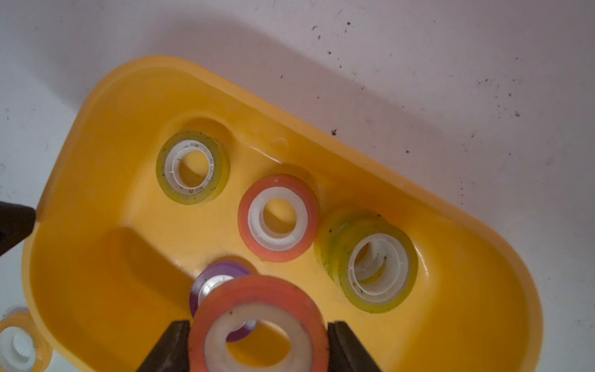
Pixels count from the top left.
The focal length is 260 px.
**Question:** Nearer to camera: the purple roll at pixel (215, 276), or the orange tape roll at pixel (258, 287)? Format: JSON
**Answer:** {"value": "orange tape roll"}

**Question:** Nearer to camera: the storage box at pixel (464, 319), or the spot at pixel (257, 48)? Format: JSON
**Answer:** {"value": "storage box at pixel (464, 319)"}

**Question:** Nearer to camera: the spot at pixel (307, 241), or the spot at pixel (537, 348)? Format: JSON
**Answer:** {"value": "spot at pixel (537, 348)"}

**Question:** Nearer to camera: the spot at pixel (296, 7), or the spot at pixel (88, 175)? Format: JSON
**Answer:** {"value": "spot at pixel (88, 175)"}

